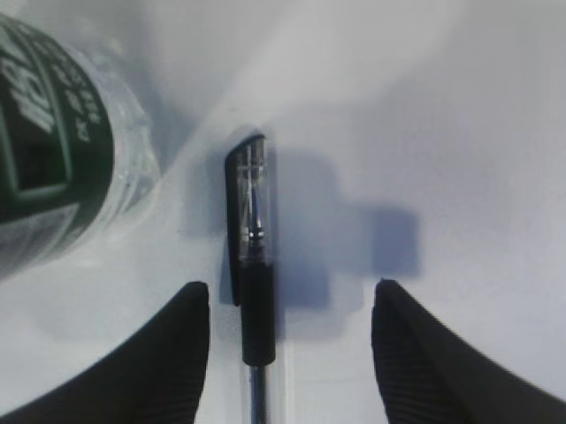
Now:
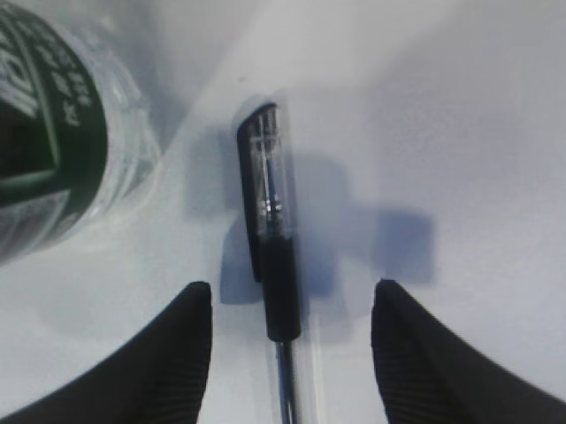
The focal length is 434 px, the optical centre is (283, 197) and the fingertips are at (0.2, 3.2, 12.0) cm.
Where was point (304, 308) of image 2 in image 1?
[280, 333]
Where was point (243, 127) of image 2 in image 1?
[232, 154]
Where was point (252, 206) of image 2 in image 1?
[236, 231]
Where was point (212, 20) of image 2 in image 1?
[211, 51]
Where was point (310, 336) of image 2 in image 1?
[284, 358]
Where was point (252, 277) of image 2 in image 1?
[231, 300]
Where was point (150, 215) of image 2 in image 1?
[147, 232]
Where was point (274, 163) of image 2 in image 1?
[259, 192]
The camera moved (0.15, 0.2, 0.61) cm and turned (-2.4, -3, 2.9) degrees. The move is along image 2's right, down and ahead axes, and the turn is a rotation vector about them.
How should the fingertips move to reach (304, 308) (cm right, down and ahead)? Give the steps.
In image 1: (280, 333)
Lens distortion: small
With the camera's turn undone = (280, 333) rotated by (2.4, 3, -2.9) degrees = (309, 313)
Shift in x = 309 - 304 = 5 px, too small to triangulate
Estimated depth ≈ 13.0 cm
Right of the camera = (x - centre x) · depth / focal length = (304 - 283) · 13.0 / 434 = 0.6 cm
Down from the camera = (y - centre y) · depth / focal length = (308 - 197) · 13.0 / 434 = 3.3 cm
Offset = (right, down, depth) - fingertips = (0.6, 3.3, 13.0) - (0.2, 3.2, 12.0) = (0.4, 0.1, 1.0) cm
If I closed now, would that point be between the fingertips? maybe
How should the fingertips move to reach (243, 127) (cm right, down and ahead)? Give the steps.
In image 1: (232, 154)
Lens distortion: small
With the camera's turn undone = (232, 154) rotated by (2.4, 3, -2.9) degrees = (252, 138)
Shift in y = 138 - 127 = 11 px
Pixels from centre = 138 - 197 = -59 px
Depth = (focal length · move down - pixels from centre · move ahead) / shift = (434 · 0.2 - (-59) · 0.61) / 11 = (86.8 - (-35.99)) / 11 = 122.79 / 11 = 11.2 cm
Right of the camera = (x - centre x) · depth / focal length = (243 - 283) · 11.2 / 434 = -1.0 cm
Down from the camera = (y - centre y) · depth / focal length = (127 - 197) · 11.2 / 434 = -1.8 cm
Offset = (right, down, depth) - fingertips = (-1.0, -1.8, 11.2) - (0.2, 3.2, 12.0) = (-1.2, -5.0, -0.8) cm
If I closed now, would that point be between the fingertips? no
